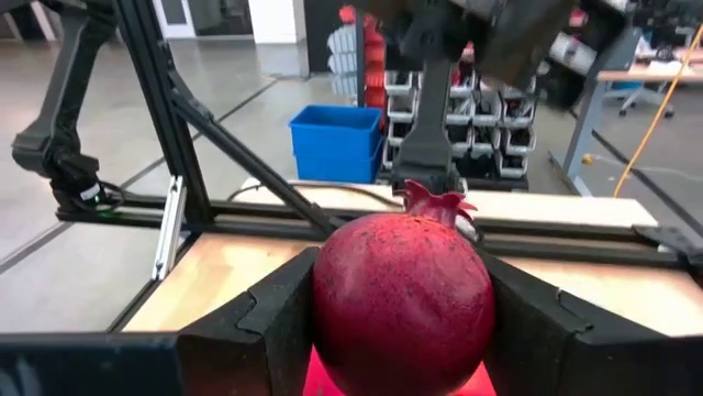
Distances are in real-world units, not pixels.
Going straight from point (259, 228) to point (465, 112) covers 1.70 m.
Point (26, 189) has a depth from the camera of 2.48 m.
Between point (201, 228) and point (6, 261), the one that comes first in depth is point (201, 228).
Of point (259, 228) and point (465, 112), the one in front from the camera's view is point (259, 228).
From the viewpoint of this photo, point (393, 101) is 2.07 m away.
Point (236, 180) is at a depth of 2.48 m.
